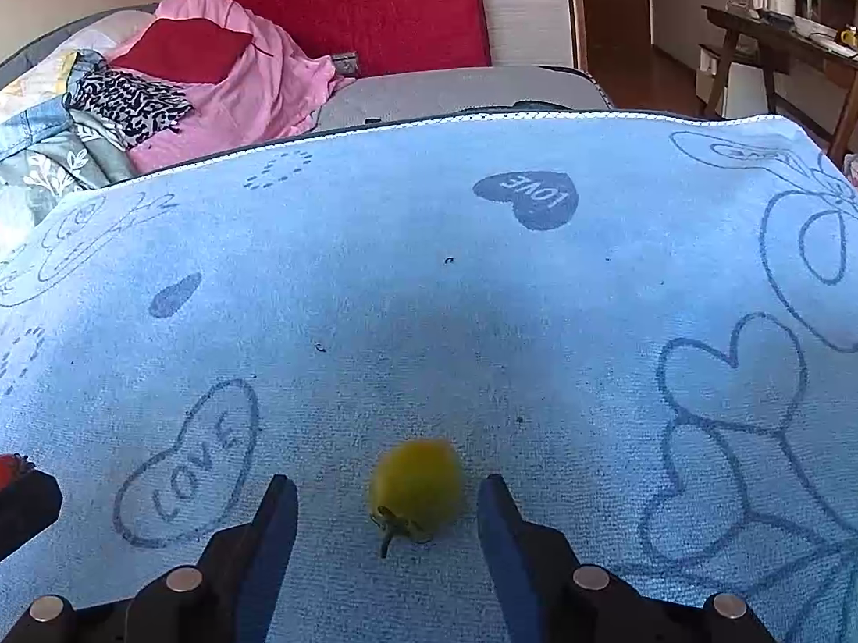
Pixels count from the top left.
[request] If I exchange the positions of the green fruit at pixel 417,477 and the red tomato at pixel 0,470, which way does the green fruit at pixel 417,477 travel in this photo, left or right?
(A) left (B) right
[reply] A
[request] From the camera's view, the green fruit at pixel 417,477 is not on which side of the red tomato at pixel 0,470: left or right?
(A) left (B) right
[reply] A
